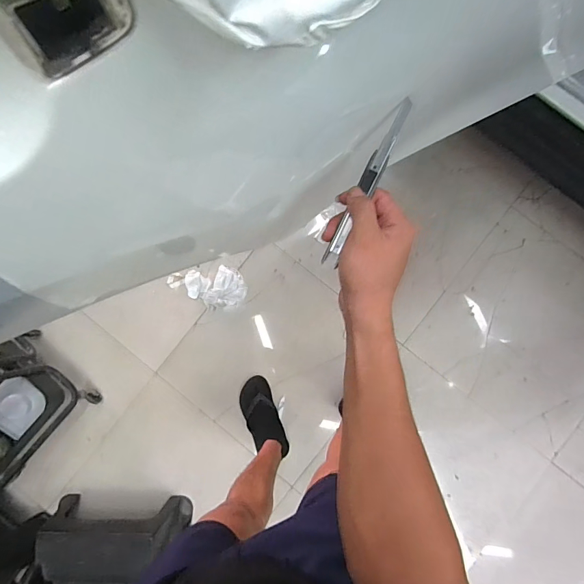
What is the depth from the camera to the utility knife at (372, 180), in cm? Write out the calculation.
Edge pixels: (407, 97), (327, 259)
Physical size across the view ≈ 18.0 cm
Apparent size = √((407 − 327)² + (259 − 97)²) = 181 px
Focal length ≈ 390 px
Distance = focal length × physical size / apparent size = 390 × 18.0 / 181 = 38.8 cm
